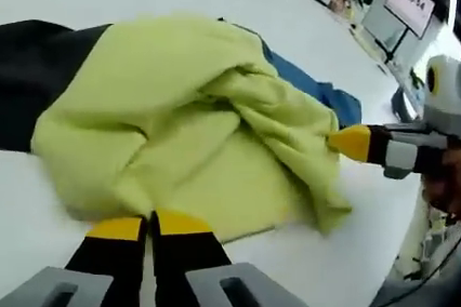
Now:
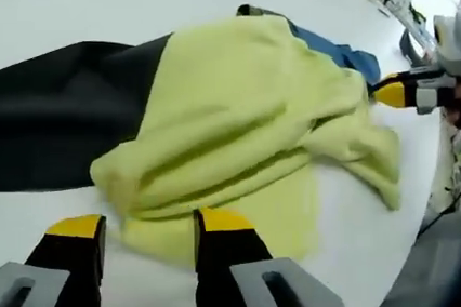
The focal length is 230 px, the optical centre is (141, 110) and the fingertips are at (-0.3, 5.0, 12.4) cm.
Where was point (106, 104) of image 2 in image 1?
[36, 76]
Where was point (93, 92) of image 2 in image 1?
[29, 64]
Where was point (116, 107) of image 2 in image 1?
[43, 80]
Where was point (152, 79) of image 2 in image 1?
[83, 59]
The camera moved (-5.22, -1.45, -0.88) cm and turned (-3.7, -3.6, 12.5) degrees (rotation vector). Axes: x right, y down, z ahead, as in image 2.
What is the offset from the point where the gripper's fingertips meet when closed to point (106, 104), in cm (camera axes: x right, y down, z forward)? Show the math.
In image 1: (36, 76)
Lens distortion: too large to triangulate
Estimated depth ≈ 18.5 cm
Right of the camera = (x - centre x) * depth / focal length = (106 - 141) * 18.5 / 230 = -2.8 cm
Down from the camera = (y - centre y) * depth / focal length = (104 - 110) * 18.5 / 230 = -0.5 cm
Offset = (right, down, depth) - fingertips = (-2.8, -0.5, 18.5) - (-0.3, 5.0, 12.4) = (-2.5, -5.5, 6.1) cm
Between the fingers? no
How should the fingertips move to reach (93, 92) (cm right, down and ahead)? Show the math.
In image 1: (29, 64)
Lens distortion: too large to triangulate
Estimated depth ≈ 19.3 cm
Right of the camera = (x - centre x) * depth / focal length = (93 - 141) * 19.3 / 230 = -4.0 cm
Down from the camera = (y - centre y) * depth / focal length = (92 - 110) * 19.3 / 230 = -1.5 cm
Offset = (right, down, depth) - fingertips = (-4.0, -1.5, 19.3) - (-0.3, 5.0, 12.4) = (-3.7, -6.5, 6.9) cm
Between the fingers? no
